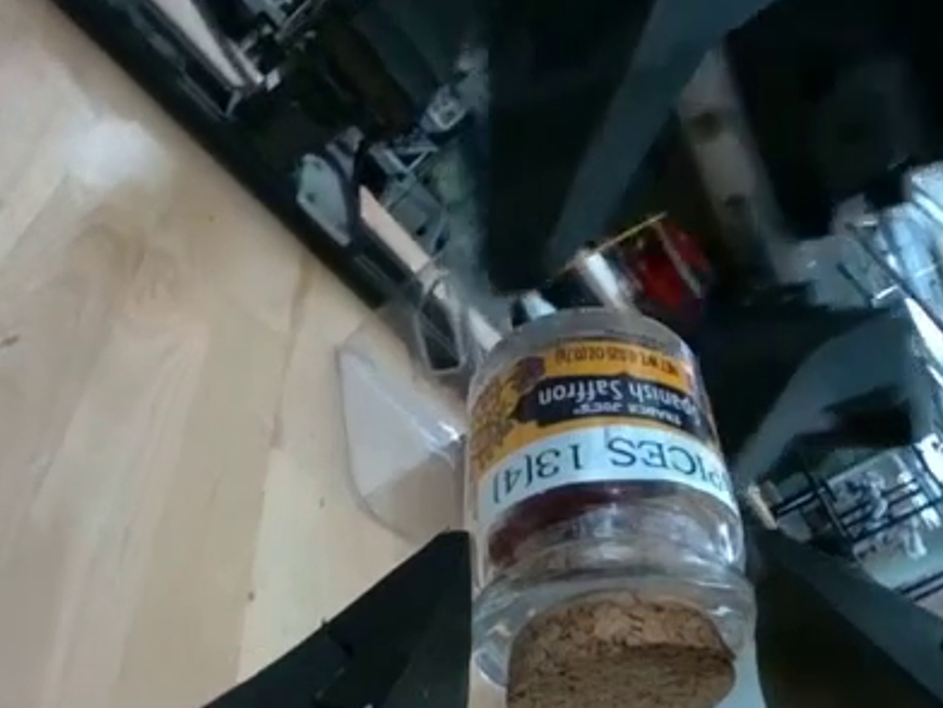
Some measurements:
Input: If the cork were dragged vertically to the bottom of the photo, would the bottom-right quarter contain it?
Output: yes
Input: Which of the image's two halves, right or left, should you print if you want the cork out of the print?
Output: left
